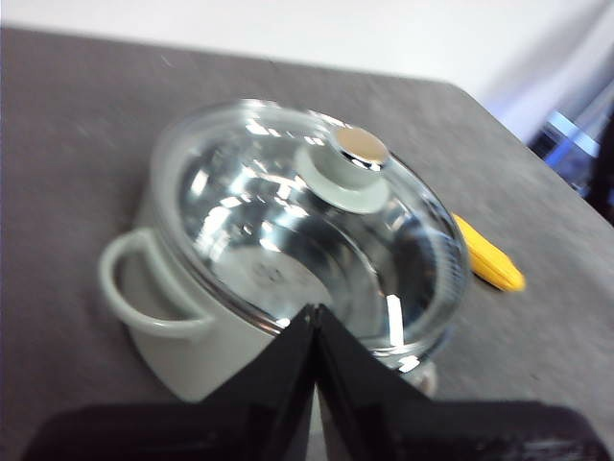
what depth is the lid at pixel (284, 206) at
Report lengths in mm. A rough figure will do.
408
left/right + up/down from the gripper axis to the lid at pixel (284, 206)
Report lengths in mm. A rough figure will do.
left: 28 / down: 50
